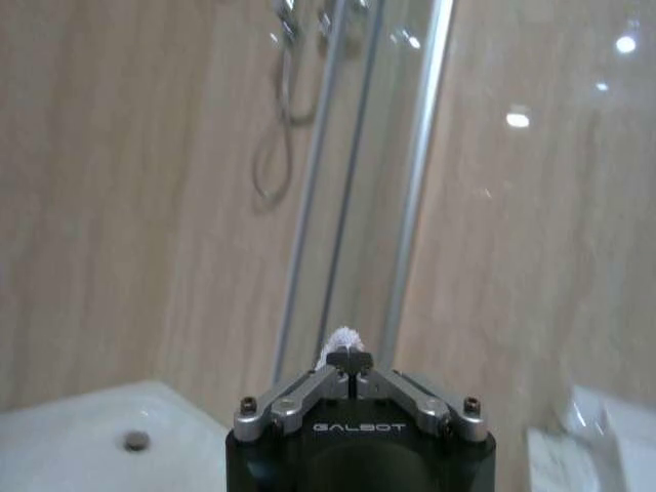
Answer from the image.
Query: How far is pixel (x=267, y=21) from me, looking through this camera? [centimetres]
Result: 111.1 centimetres.
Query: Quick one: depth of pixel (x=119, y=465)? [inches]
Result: 34.6 inches.
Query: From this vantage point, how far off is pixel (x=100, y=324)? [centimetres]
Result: 99.3 centimetres.
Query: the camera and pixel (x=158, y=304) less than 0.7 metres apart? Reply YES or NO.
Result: NO.
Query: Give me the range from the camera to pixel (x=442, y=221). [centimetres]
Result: 84.9 centimetres.
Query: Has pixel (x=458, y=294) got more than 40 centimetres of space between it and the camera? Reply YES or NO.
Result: YES.
